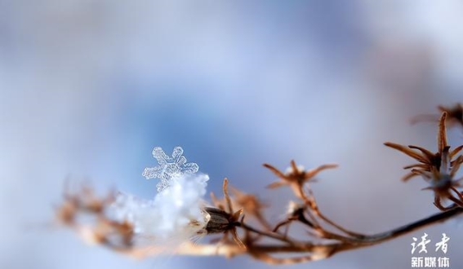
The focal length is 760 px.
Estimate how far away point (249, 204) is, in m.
0.045
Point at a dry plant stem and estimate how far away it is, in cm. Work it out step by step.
Location: (298, 247)
Edge pixels: (114, 249), (462, 210)
Apparent size = √((462 - 114)² + (249 - 210)²) = 350 px
Real size ≈ 1.9 cm
Distance from the camera = focal length × real size / apparent size = 760 × 1.9 / 350 = 4.1 cm
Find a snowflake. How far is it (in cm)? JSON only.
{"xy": [169, 167], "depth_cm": 4.2}
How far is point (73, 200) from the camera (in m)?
0.050
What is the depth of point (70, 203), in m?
0.050
